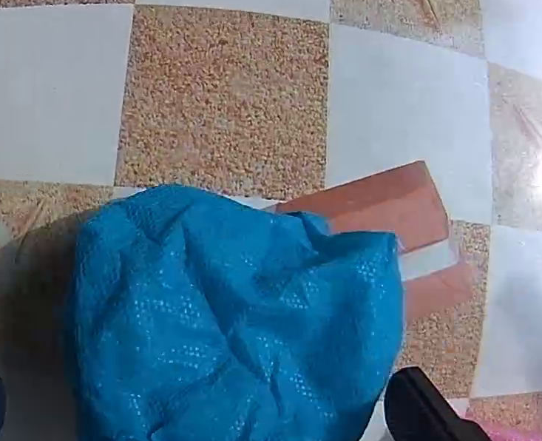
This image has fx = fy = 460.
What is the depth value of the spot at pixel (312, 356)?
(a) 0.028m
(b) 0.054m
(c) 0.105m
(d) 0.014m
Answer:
c
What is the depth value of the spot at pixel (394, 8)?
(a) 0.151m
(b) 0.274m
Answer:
a
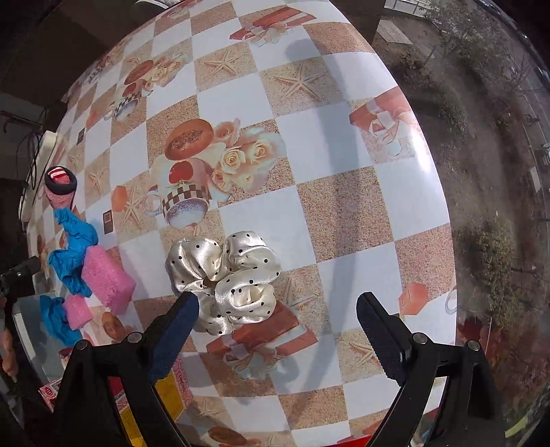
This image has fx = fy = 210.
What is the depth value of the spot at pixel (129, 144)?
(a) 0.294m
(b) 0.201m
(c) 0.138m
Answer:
b
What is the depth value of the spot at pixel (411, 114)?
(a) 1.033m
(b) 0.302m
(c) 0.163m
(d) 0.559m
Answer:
c
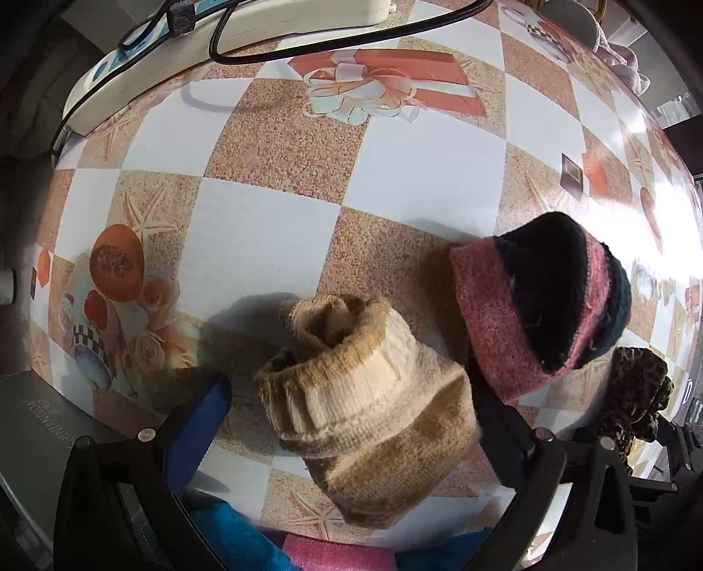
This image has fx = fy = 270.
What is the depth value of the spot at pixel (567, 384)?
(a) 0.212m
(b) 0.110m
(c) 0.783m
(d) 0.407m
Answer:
b
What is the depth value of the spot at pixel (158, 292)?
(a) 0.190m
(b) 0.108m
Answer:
b
